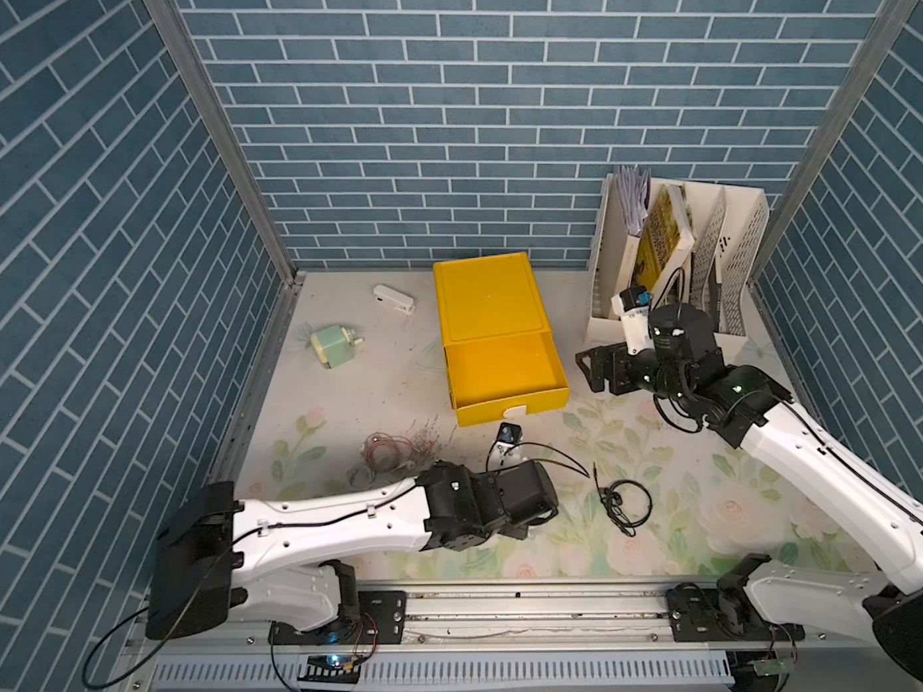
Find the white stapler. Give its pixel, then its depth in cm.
(384, 294), 115.1 cm
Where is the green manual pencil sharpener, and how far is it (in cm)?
(335, 344), 99.7 cm
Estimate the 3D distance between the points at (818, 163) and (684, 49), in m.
0.399
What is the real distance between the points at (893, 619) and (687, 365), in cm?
28.1
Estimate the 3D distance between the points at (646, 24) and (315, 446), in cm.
97.0
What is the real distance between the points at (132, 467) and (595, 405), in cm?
79.4
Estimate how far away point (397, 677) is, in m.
0.706
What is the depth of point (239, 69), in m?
0.889
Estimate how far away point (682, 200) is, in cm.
99.6
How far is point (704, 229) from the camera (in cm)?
110.5
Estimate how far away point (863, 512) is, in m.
0.438
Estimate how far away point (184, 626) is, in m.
0.426
